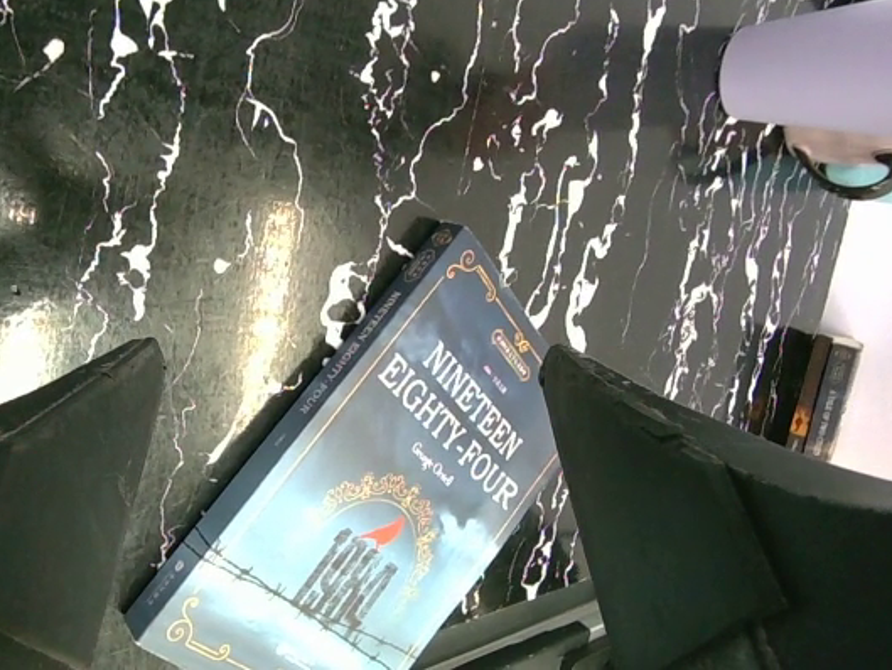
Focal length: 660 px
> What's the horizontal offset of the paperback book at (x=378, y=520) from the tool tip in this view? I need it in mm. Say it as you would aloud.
right nine millimetres
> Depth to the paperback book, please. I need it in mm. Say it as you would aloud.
two hundred ninety-four millimetres
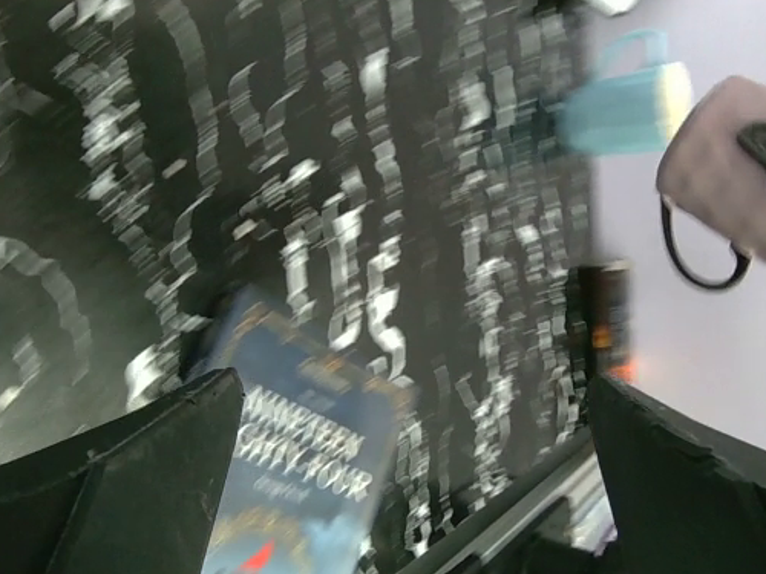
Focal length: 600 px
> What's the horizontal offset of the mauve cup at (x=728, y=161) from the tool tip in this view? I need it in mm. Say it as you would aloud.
right one hundred seventy-five millimetres
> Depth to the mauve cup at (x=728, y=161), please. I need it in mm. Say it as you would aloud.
three hundred thirty-eight millimetres
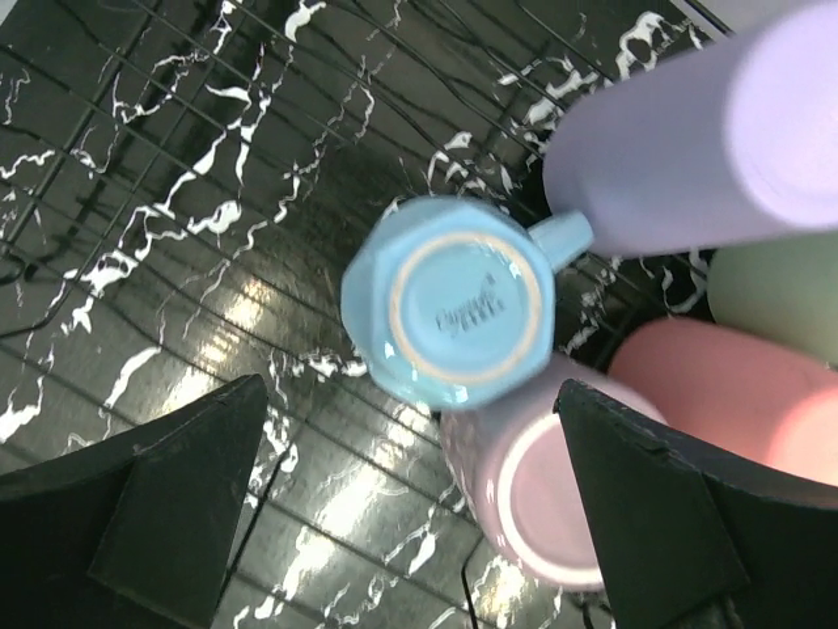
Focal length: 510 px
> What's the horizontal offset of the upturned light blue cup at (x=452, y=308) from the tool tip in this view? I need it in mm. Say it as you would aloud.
right twelve millimetres
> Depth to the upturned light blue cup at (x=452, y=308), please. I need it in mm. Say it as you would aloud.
one hundred sixty-three millimetres
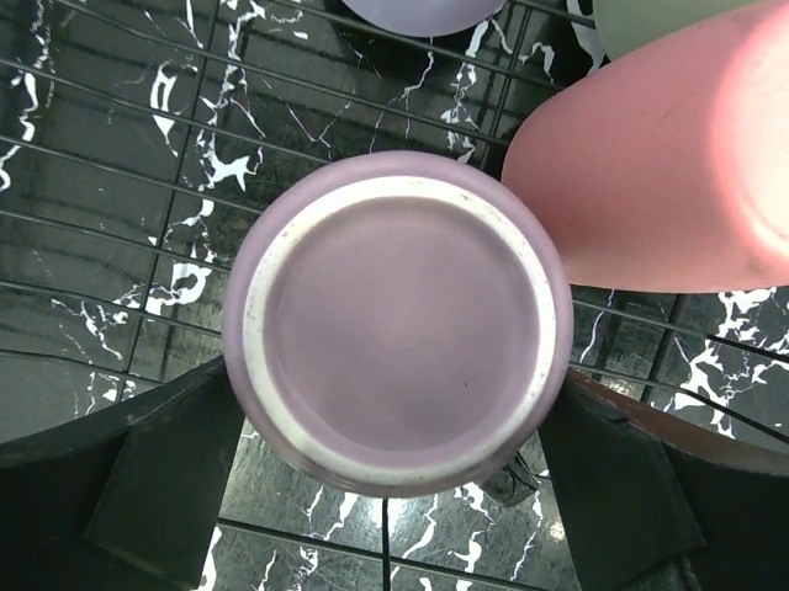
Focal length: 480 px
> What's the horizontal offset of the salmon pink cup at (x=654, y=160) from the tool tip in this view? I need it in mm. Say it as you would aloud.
right fifty-six millimetres
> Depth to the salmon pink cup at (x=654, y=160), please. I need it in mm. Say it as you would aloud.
one hundred millimetres
